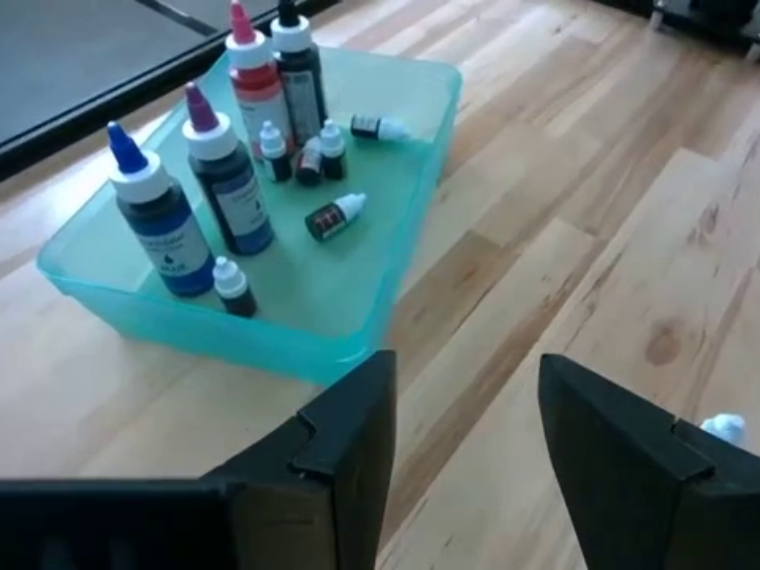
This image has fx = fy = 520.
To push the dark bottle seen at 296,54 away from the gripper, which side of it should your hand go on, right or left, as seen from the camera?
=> right
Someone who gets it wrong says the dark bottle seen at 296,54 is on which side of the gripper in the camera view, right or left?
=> right
